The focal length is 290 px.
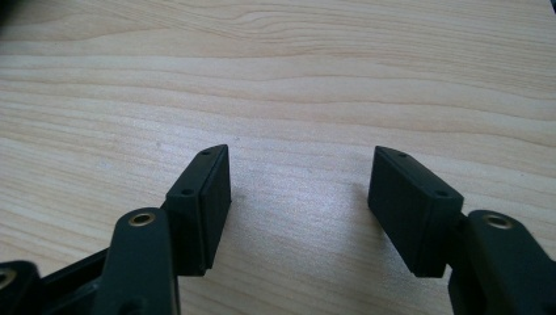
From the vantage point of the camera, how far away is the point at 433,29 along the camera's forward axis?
0.16m

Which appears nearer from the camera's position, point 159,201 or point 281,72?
point 159,201

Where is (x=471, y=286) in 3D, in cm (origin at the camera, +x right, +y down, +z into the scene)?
(4.2, 2.8, 6.1)

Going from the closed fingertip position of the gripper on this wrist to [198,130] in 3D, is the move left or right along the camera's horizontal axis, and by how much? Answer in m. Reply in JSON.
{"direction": "left", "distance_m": 0.043}

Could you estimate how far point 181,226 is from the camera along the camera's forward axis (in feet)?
0.22

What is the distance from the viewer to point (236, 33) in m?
0.16

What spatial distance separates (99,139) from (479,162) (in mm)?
160

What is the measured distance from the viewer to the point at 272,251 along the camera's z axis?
0.10 meters

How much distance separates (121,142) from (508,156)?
0.536ft

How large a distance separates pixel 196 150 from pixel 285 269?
0.195ft

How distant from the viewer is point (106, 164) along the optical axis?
4.54 inches

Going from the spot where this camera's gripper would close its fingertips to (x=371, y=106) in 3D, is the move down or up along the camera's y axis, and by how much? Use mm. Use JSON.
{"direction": "up", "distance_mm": 30}

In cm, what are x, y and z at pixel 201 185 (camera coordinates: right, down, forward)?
(-1.9, 0.7, 6.9)

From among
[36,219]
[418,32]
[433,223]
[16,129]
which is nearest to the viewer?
[433,223]

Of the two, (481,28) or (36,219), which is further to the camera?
(481,28)

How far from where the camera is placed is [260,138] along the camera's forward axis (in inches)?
4.81

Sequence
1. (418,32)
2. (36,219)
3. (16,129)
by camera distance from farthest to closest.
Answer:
(418,32) → (16,129) → (36,219)

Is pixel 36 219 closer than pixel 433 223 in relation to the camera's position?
No

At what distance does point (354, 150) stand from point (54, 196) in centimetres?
12.0

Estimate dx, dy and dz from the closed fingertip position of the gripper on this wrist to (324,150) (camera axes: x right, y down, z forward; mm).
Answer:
(11, -9, 7)

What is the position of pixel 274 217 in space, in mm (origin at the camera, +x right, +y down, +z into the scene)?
(-1, 22, 105)

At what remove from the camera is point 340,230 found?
103 mm

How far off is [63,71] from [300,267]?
0.15m

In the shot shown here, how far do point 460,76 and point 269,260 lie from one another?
12.8 cm

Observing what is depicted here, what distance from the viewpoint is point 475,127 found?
0.13 m

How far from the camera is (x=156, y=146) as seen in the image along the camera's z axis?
0.12 metres

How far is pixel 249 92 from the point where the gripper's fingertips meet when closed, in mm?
49
